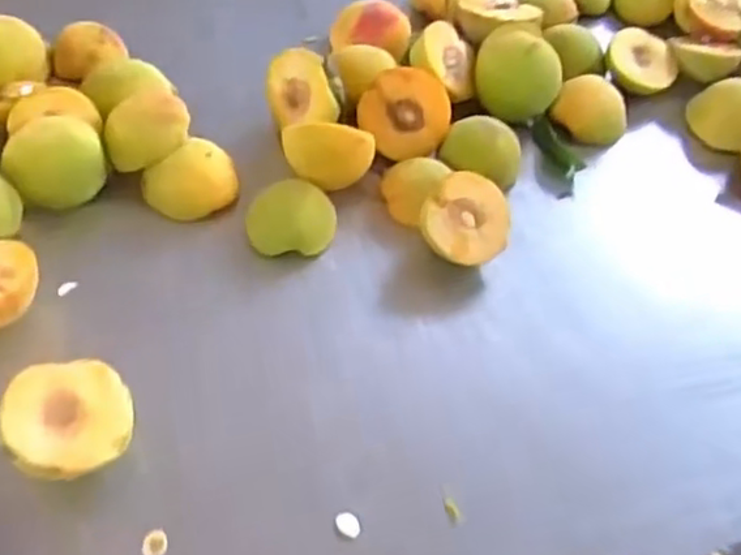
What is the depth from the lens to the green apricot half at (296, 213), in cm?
54.0
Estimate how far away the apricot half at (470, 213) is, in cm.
53.4
